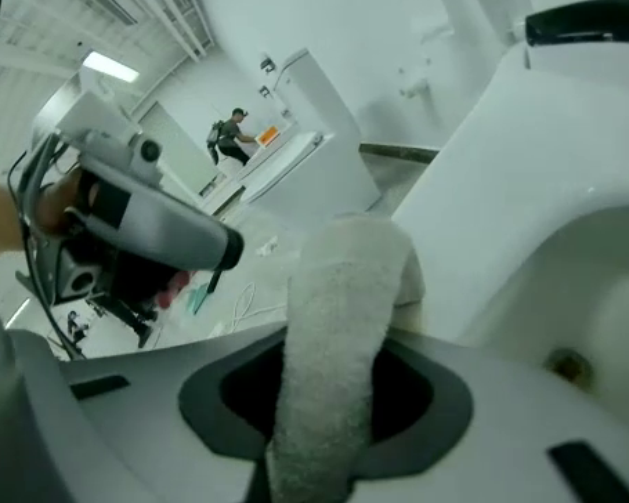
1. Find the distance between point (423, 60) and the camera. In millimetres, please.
426 mm
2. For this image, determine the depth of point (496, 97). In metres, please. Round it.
0.11 m
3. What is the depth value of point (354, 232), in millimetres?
82 mm
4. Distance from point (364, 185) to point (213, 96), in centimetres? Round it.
387 cm
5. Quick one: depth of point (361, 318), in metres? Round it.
0.07 m
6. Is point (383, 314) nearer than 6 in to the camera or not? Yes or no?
yes
